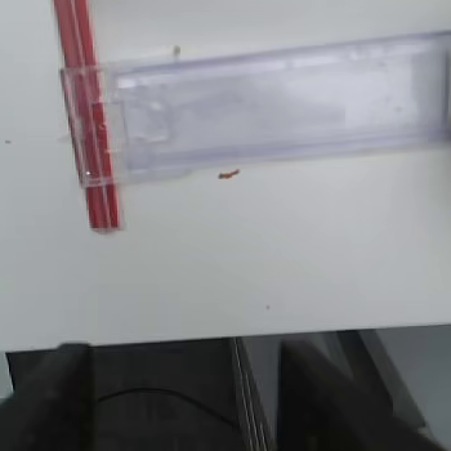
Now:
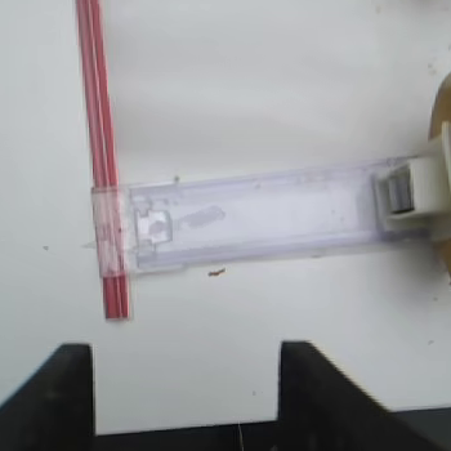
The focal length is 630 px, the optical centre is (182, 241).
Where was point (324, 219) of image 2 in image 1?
[374, 108]
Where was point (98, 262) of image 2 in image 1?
[76, 163]
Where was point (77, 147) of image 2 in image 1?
[36, 5]
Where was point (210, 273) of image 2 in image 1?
[221, 175]
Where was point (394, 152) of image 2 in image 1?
out of view
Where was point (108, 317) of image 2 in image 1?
[95, 227]
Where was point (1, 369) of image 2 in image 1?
out of view
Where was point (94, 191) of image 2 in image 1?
[65, 72]
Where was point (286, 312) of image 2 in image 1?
[314, 223]
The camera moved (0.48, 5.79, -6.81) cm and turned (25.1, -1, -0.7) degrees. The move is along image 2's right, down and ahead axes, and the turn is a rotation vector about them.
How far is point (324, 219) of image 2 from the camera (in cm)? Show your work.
In image 1: (374, 108)
Lens distortion: small
With the camera's turn undone = (374, 108) rotated by (-25.1, 1, 0.7) degrees = (387, 391)
Parallax in y = 391 - 219 = 172 px
Pixels from centre = 391 - 241 = 150 px
Depth = (focal length * move down - pixels from centre * move ahead) / parallax = (630 * 5.79 - 150 * (-6.81)) / 172 = (3647.7 - (-1021.5)) / 172 = 4669.2 / 172 = 27.1 cm
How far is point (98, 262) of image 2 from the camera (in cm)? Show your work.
In image 1: (76, 163)
Lens distortion: small
With the camera's turn undone = (76, 163) rotated by (-25.1, 1, 0.7) degrees = (82, 445)
Parallax in y = 445 - 262 = 183 px
Pixels from centre = 445 - 241 = 204 px
Depth = (focal length * move down - pixels from centre * move ahead) / parallax = (630 * 5.79 - 204 * (-6.81)) / 183 = (3647.7 - (-1389.24)) / 183 = 5036.94 / 183 = 27.5 cm
